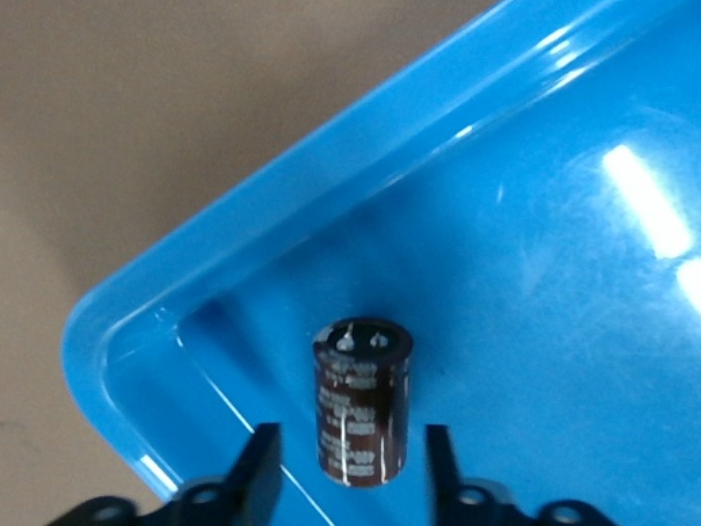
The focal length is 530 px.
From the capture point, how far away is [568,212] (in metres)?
0.143

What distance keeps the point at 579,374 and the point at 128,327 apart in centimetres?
13.9

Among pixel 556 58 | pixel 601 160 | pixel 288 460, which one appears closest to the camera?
pixel 556 58

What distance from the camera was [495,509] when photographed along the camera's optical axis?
0.110 m

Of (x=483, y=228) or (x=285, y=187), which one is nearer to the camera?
(x=285, y=187)

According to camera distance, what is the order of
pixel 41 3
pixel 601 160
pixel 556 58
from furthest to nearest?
1. pixel 41 3
2. pixel 601 160
3. pixel 556 58

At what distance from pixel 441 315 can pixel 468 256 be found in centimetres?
2.1

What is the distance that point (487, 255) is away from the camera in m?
0.152

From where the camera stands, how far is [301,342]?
0.176m

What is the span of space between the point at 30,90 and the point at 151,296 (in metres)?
0.078

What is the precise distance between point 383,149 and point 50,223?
5.00 inches

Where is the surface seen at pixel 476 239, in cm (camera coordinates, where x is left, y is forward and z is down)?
(-3.7, 15.1, -0.7)

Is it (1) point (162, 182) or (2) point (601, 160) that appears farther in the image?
(1) point (162, 182)

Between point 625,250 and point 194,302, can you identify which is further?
point 194,302

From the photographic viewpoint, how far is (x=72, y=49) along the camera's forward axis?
0.161 m

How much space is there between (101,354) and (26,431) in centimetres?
9.7

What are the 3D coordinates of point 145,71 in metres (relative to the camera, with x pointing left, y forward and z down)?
(0.060, 0.159, -0.056)

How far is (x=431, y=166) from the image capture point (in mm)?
146

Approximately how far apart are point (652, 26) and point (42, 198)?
0.189 m

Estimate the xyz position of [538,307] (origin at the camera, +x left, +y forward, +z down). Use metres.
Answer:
(-0.057, 0.155, 0.013)

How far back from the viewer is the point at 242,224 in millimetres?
135

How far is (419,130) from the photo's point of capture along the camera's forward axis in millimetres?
119

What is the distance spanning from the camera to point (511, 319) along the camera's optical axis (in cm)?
15.9
